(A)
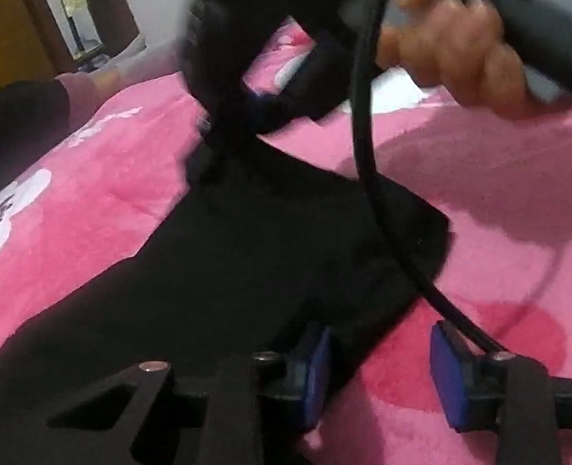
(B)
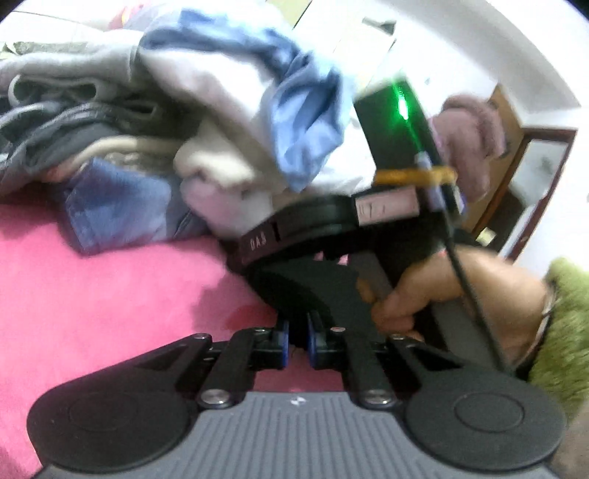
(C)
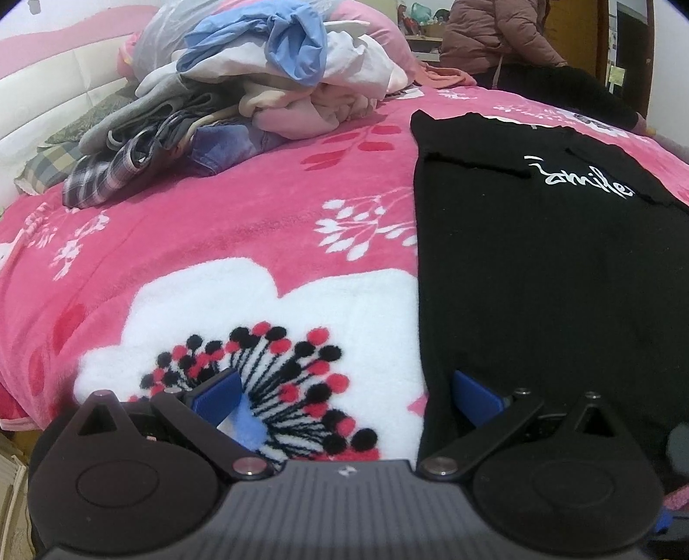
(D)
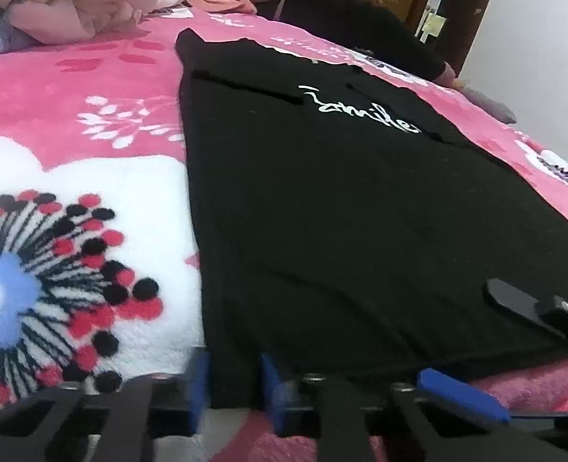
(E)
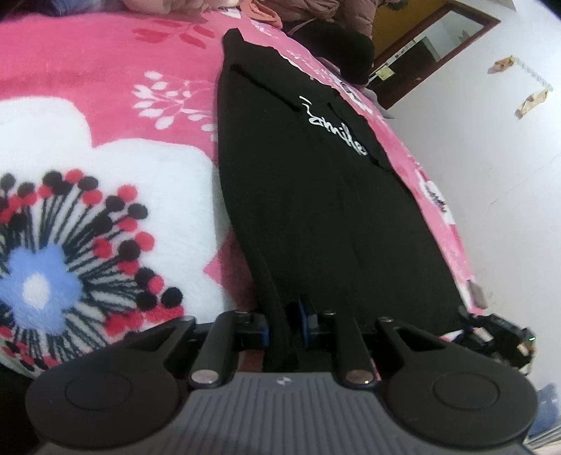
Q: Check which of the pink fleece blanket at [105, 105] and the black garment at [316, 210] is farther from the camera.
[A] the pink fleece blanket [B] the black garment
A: B
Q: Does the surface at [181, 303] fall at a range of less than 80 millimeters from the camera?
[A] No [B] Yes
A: A
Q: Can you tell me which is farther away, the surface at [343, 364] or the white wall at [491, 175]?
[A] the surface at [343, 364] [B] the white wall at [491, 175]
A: B
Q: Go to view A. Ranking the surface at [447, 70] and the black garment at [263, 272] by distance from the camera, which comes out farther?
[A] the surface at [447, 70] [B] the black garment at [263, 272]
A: B
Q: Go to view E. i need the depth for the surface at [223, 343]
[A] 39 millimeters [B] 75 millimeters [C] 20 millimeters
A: B
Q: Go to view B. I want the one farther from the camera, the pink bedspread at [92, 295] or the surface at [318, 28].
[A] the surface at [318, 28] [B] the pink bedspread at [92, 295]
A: A
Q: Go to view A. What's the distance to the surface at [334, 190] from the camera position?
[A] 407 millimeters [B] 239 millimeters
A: B
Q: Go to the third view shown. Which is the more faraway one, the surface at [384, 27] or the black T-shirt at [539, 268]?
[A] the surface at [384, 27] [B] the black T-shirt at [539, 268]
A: A
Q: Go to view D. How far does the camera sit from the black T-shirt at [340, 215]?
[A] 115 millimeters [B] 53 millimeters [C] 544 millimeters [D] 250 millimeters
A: D
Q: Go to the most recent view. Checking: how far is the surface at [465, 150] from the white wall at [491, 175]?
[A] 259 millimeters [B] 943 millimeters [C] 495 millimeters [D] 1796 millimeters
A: A
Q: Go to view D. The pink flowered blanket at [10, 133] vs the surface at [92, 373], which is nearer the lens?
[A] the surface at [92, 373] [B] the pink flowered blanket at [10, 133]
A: A
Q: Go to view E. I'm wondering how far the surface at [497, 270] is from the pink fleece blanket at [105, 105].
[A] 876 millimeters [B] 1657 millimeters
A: B
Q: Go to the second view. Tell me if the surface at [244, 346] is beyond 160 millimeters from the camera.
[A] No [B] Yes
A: A
